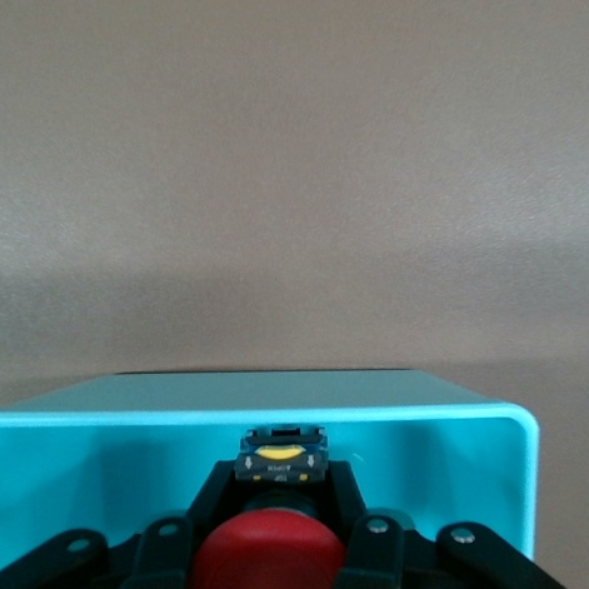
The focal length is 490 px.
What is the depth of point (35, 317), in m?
0.184
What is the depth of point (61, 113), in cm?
17.6
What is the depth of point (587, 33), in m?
0.180
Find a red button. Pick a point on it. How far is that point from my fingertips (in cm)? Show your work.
Where the fingertips would meet: pixel (283, 488), depth ≈ 16.4 cm
Red button: pixel (259, 555), depth ≈ 9.8 cm
Forward = object depth − fingertip depth = 9.8 − 16.4 = -6.6 cm
Right of the fingertips ≈ -0.1 cm
Down from the fingertips ≈ -1.1 cm
Straight-line distance = √(forward² + right² + down²) = √((-6.6)² + (-0.1)² + (-1.1)²) = 6.7 cm
